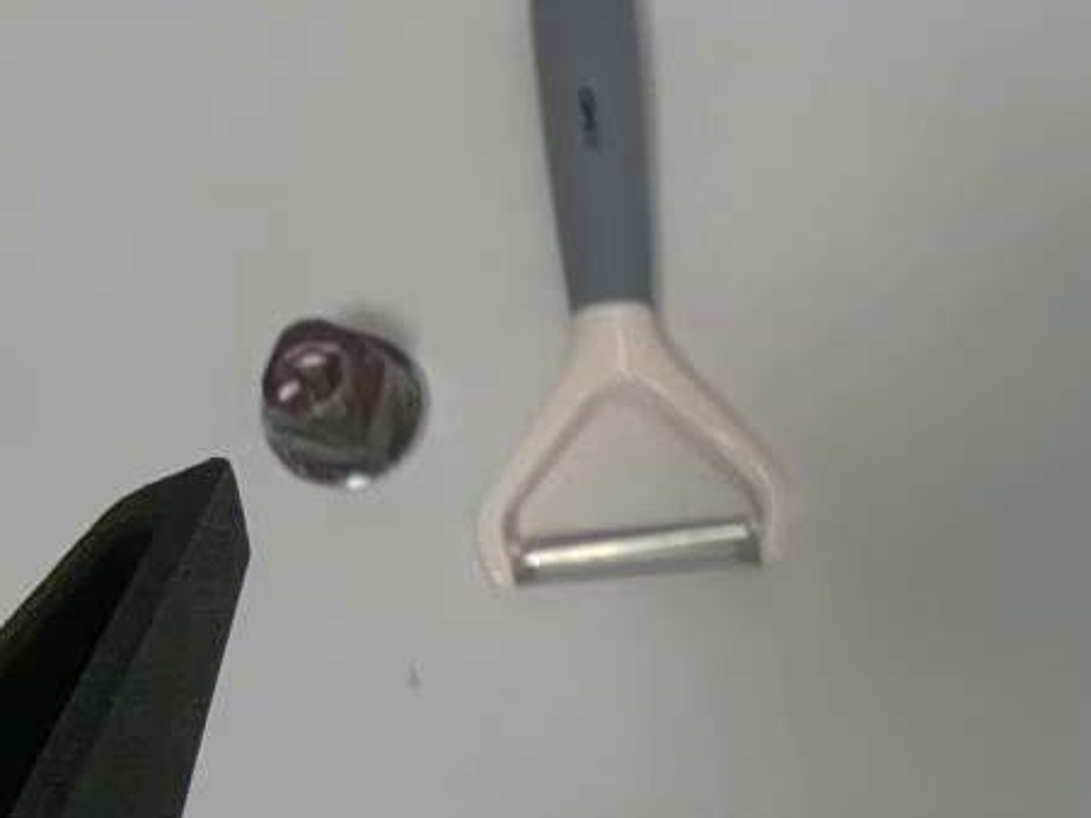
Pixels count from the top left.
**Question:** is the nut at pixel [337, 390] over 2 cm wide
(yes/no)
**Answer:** yes

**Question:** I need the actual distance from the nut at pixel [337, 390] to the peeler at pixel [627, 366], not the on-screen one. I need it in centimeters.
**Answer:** ~7.1 cm

